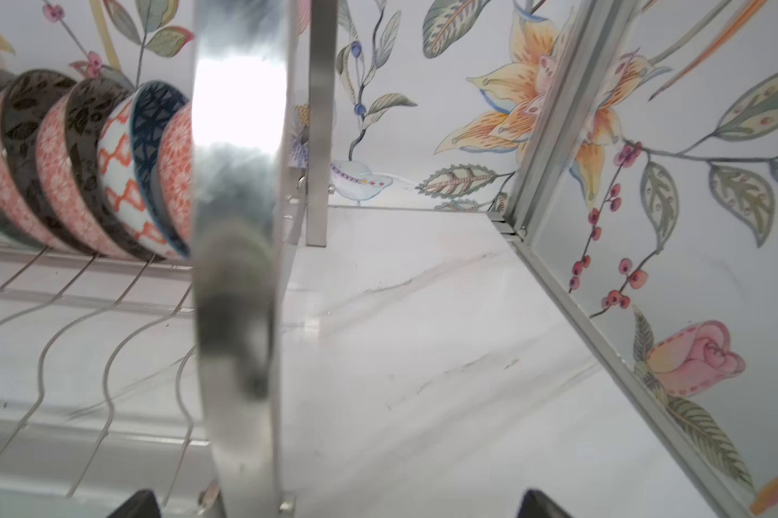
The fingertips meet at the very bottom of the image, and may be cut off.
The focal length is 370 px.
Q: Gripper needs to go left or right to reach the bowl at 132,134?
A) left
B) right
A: A
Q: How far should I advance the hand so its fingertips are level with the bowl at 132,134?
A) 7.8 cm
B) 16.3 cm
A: B
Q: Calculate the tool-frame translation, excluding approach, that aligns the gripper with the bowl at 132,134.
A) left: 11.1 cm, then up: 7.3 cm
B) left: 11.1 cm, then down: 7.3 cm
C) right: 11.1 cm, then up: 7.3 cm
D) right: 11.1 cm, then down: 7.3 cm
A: A
